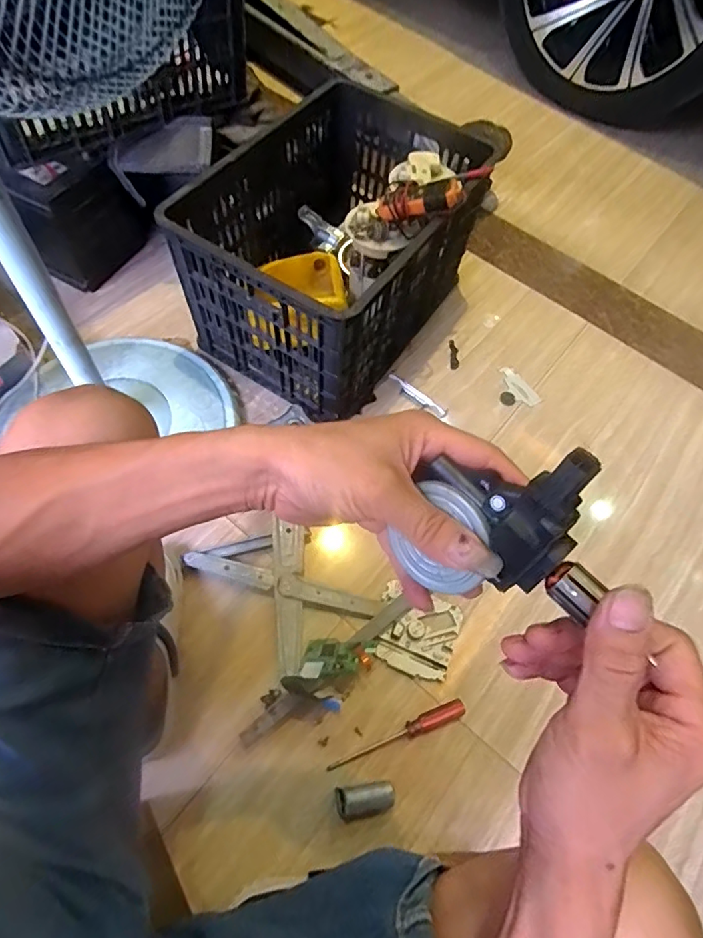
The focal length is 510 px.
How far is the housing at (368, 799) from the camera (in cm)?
65.5
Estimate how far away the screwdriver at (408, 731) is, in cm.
69.0
